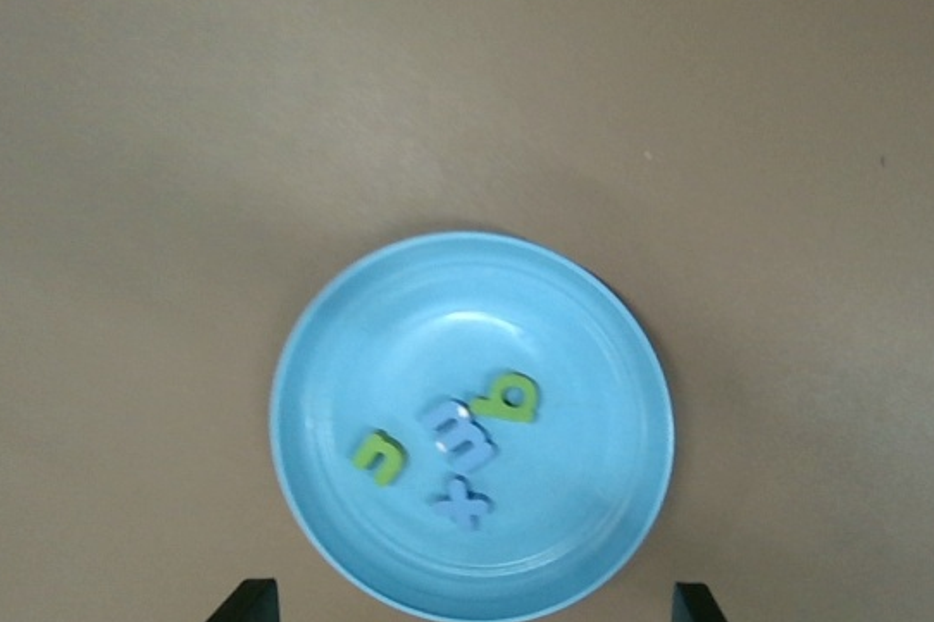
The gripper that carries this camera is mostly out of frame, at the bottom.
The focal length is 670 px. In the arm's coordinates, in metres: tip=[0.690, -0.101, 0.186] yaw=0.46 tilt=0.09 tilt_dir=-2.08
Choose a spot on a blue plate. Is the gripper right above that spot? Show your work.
Blue plate: pixel (471, 416)
Spot straight below the gripper: (522, 440)
Error right in the image ≈ -0.026 m
Error up in the image ≈ 0.013 m
Image right, in the arm's axes = (cos(yaw), sin(yaw)) = (cos(0.46), sin(0.46)) = (0.896, 0.444)
Image up, in the arm's axes = (-sin(yaw), cos(yaw)) = (-0.444, 0.896)
Move = error right × image right + error up × image up = -0.026 × (0.896, 0.444) + 0.013 × (-0.444, 0.896) = (-0.029, 0.000) m
New position = tip + move = (0.690, -0.101) + (-0.029, 0.000) = (0.661, -0.101) m
Distance to move = √((-0.029)² + 0.000²) = 0.029 m
Lined up (within 0.02 m)? 0.029 ≥ 0.02, so no
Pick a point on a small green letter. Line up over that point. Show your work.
Small green letter: pixel (379, 450)
Spot straight below the gripper: (522, 440)
Error right in the image ≈ -0.074 m
Error up in the image ≈ -0.005 m
Image right, in the arm's axes = (cos(yaw), sin(yaw)) = (cos(0.46), sin(0.46)) = (0.896, 0.444)
Image up, in the arm's axes = (-sin(yaw), cos(yaw)) = (-0.444, 0.896)
Move = error right × image right + error up × image up = -0.074 × (0.896, 0.444) + (-0.005) × (-0.444, 0.896) = (-0.064, -0.037) m
New position = tip + move = (0.690, -0.101) + (-0.064, -0.037) = (0.626, -0.138) m
Distance to move = √((-0.064)² + (-0.037)²) = 0.074 m
Lined up before moving (within 0.02 m)? 0.074 ≥ 0.02, so no
